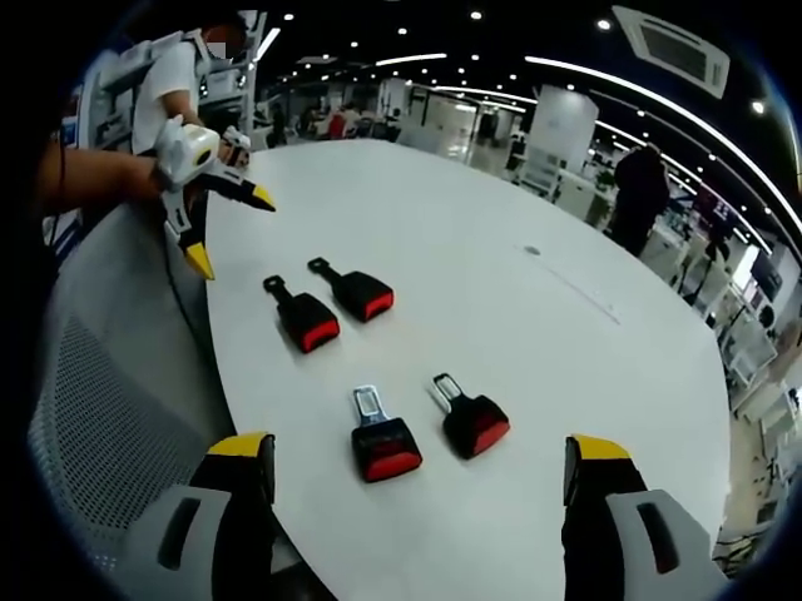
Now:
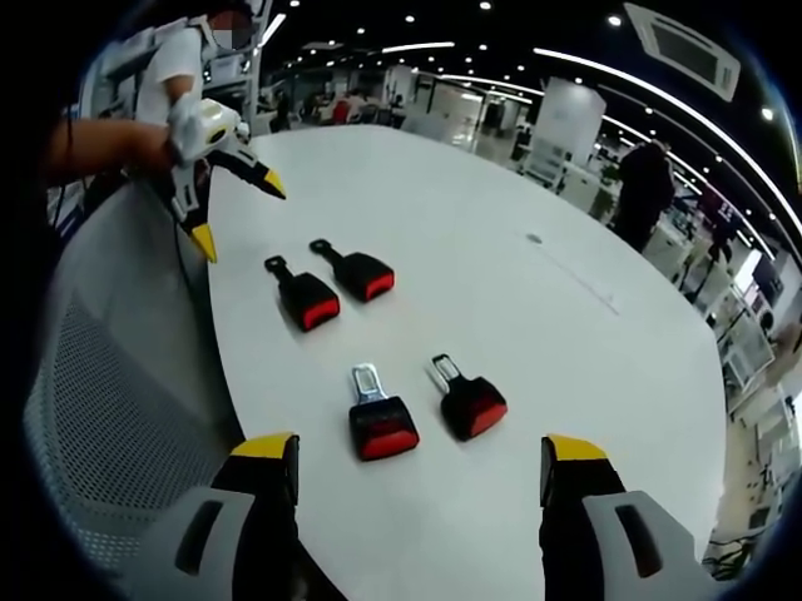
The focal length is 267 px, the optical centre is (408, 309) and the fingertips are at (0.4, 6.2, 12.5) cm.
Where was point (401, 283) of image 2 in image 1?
[400, 301]
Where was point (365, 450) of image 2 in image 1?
[369, 471]
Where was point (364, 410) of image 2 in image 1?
[366, 433]
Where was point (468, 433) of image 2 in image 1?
[470, 452]
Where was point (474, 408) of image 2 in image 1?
[476, 427]
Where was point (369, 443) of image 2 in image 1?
[372, 465]
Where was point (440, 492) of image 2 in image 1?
[444, 510]
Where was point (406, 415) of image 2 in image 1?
[409, 435]
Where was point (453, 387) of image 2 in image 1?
[455, 406]
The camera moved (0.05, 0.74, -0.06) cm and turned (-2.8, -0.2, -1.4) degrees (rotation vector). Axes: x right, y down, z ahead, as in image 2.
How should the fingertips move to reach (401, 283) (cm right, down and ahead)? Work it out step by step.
Same point in image 1: (400, 301)
Lens distortion: small
With the camera's turn undone = (400, 301) rotated by (2.8, 0.2, 1.4) degrees = (401, 288)
Shift in y = 288 - 283 = 5 px, too small to triangulate
Depth ≈ 36.2 cm
Right of the camera = (x - centre x) × depth / focal length = (401 - 408) × 36.2 / 267 = -0.9 cm
Down from the camera = (y - centre y) × depth / focal length = (283 - 309) × 36.2 / 267 = -3.5 cm
Offset = (right, down, depth) - fingertips = (-0.9, -3.5, 36.2) - (0.4, 6.2, 12.5) = (-1.3, -9.7, 23.7) cm
If I closed now, would that point be between the fingertips? no
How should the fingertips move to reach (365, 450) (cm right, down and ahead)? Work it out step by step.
Same point in image 1: (369, 471)
Lens distortion: too large to triangulate
Depth ≈ 18.8 cm
Right of the camera ≈ -3.4 cm
Down from the camera ≈ 11.2 cm
Offset = (right, down, depth) - fingertips = (-3.4, 11.2, 18.8) - (0.4, 6.2, 12.5) = (-3.8, 5.0, 6.3) cm
If I closed now, would that point be between the fingertips? no
